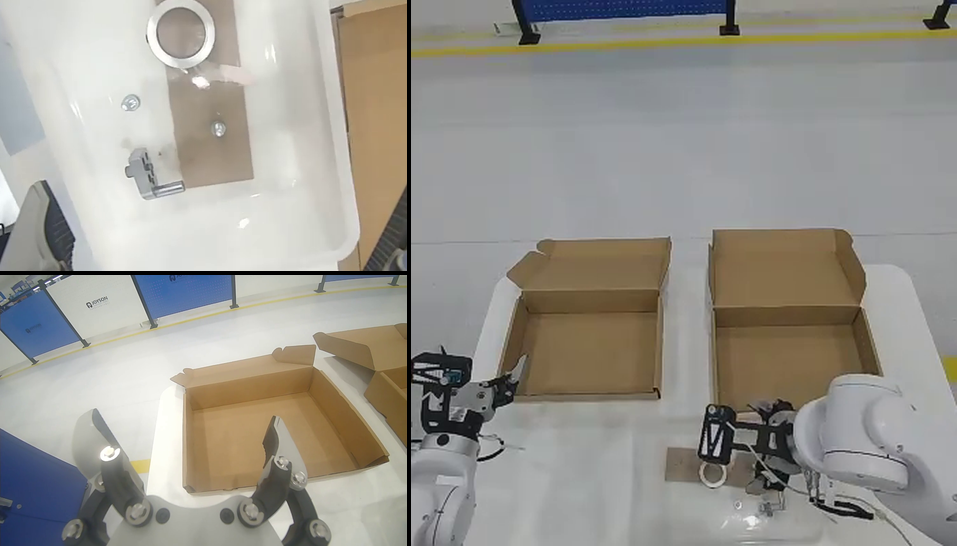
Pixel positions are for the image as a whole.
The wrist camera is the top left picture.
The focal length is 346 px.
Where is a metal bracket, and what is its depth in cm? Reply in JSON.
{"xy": [150, 175], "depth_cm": 28.3}
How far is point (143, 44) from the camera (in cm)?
26.2
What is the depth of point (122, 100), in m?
0.272
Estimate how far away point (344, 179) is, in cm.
20.6
